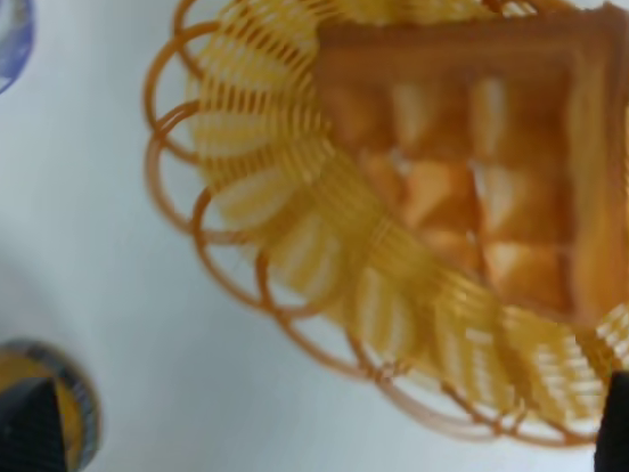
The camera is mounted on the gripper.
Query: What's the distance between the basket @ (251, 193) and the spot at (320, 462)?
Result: 0.10 meters
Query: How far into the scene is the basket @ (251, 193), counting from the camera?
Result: 0.24 meters
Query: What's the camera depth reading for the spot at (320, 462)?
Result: 0.24 meters
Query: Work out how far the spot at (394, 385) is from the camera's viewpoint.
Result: 0.23 meters
